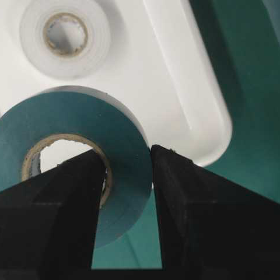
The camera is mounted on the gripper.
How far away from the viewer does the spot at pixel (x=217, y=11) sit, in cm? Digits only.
36

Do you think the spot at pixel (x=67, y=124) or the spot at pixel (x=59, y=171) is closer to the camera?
spot at pixel (x=59, y=171)

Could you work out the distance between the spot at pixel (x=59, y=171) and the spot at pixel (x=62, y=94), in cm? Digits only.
3

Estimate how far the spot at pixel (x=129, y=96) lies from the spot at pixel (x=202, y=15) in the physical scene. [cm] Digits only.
10

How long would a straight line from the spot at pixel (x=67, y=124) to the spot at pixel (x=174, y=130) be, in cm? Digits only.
23

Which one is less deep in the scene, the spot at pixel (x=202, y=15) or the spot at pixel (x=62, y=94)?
spot at pixel (x=62, y=94)

